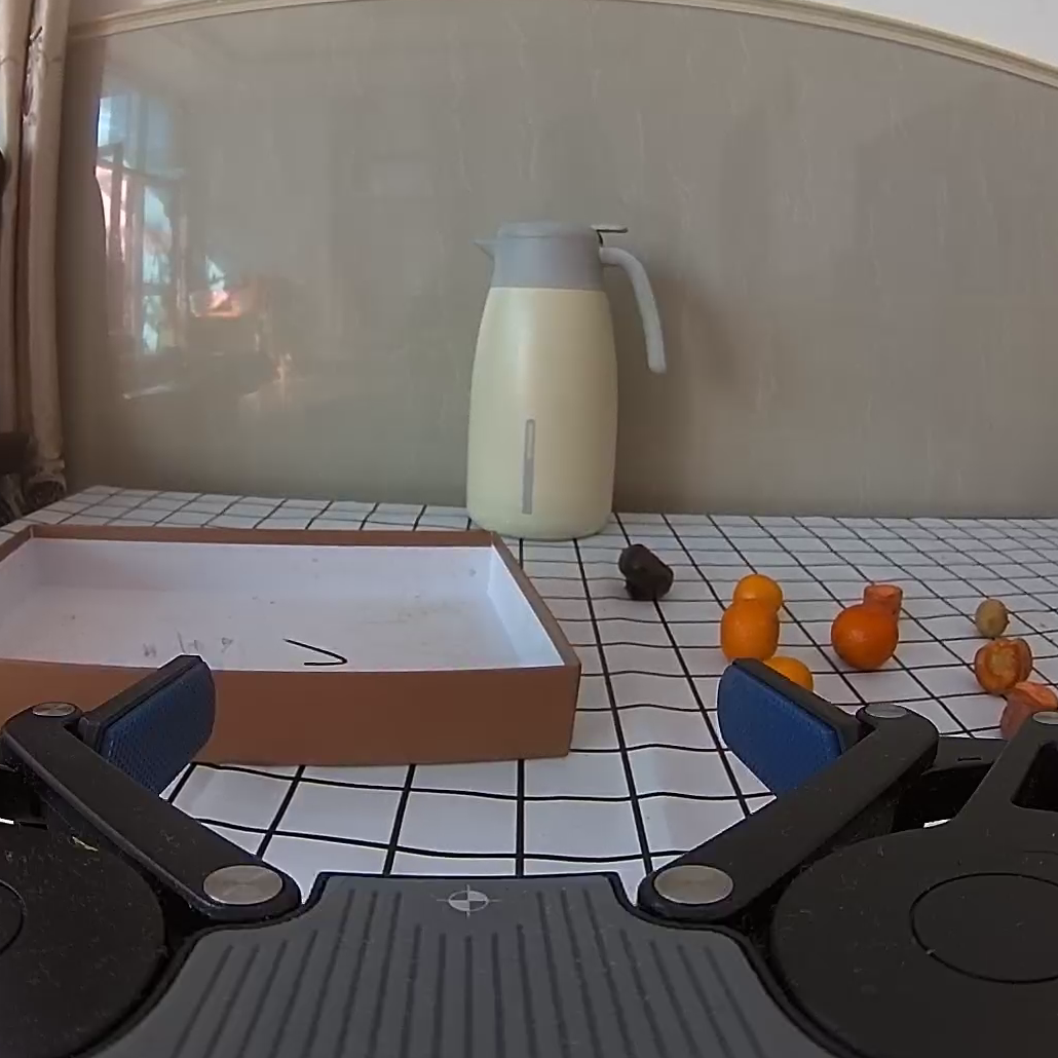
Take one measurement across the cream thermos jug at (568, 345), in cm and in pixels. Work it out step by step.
True size ≈ 26.9 cm
Opposite edges: (560, 537), (574, 225)
Size in pixels = sqrt((574 - 560)^2 + (537 - 225)^2) = 312 px
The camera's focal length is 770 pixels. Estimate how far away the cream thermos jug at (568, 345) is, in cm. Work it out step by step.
Distance = focal length * true size / size in pixels = 770 * 26.9 / 312 = 66.4 cm
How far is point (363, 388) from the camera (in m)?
0.799
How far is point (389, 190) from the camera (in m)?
0.760
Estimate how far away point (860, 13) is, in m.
0.678
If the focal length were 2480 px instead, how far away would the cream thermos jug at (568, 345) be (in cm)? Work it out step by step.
Distance = focal length * true size / size in pixels = 2480 * 26.9 / 312 = 213.8 cm
